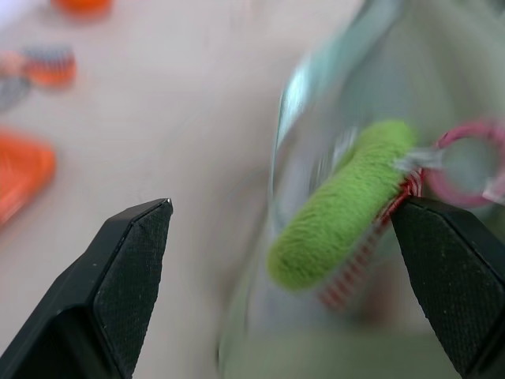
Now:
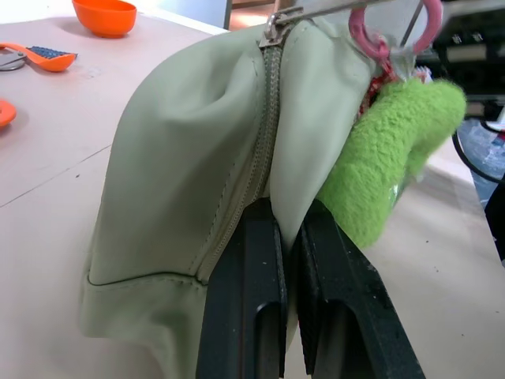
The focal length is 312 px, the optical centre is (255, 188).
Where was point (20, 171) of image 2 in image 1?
[84, 223]
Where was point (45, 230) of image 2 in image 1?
hidden
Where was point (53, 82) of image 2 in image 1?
[63, 101]
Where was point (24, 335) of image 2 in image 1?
out of view
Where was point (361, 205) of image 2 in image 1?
moved
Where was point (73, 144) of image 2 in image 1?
[118, 175]
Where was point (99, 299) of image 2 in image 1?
out of view
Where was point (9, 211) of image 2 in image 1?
hidden
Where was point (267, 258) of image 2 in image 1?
on the gripper
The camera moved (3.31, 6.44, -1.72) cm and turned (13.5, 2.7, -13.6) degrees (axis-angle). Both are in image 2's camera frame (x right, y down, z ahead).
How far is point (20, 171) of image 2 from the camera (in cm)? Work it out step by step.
Same point in image 1: (84, 223)
Lens distortion: too large to triangulate
Estimated depth ≈ 25.3 cm
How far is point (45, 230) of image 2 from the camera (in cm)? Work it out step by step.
Same point in image 1: hidden, so can't triangulate
Estimated depth ≈ 21.2 cm
